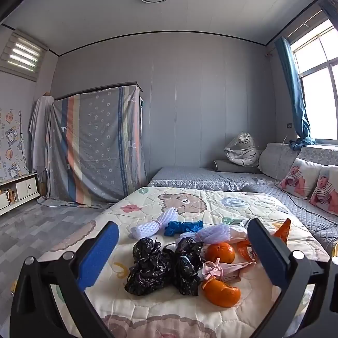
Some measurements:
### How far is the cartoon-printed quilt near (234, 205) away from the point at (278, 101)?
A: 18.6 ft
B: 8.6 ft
B

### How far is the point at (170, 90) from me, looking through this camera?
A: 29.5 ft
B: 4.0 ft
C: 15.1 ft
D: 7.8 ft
D

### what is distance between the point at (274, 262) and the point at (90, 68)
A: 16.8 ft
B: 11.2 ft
B

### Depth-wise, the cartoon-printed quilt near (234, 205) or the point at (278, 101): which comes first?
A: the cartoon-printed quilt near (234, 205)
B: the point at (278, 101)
A

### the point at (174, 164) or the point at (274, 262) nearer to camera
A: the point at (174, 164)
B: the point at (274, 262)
B

